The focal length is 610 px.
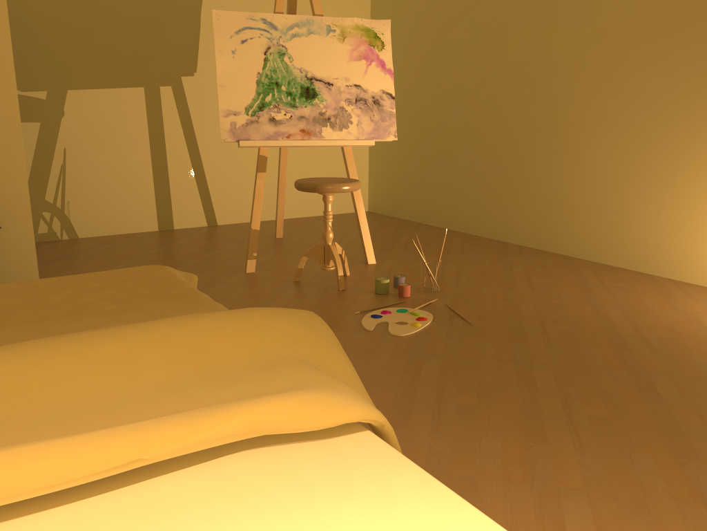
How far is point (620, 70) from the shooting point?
354 centimetres

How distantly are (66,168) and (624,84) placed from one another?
3.70 metres

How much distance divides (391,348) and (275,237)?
92.9 inches

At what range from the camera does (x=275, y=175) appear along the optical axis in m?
5.25

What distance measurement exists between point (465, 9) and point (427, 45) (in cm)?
46

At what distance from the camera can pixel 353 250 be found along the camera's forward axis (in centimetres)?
412

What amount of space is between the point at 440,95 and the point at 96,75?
2550mm

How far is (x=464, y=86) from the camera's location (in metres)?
4.59

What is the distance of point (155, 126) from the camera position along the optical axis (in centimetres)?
462

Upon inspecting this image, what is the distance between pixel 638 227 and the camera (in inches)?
141

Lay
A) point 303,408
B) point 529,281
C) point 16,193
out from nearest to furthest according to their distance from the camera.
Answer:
point 303,408 → point 16,193 → point 529,281

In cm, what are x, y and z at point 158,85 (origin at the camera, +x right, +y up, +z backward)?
(-146, 134, -457)

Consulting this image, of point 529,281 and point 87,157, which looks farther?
point 87,157

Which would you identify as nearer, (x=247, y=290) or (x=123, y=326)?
(x=123, y=326)

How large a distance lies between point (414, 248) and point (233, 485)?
345cm

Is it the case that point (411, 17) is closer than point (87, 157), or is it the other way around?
point (87, 157)

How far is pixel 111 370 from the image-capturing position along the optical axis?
3.42 feet

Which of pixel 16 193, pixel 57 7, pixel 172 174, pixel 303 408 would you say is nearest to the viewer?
pixel 303 408

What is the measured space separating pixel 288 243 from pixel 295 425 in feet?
11.4

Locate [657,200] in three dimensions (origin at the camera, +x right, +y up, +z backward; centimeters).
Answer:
(171, 37, -345)

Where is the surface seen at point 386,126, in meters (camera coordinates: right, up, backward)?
(0.20, 0.83, -3.68)

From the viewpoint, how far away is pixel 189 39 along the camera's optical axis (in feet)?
15.2

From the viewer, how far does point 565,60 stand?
151 inches
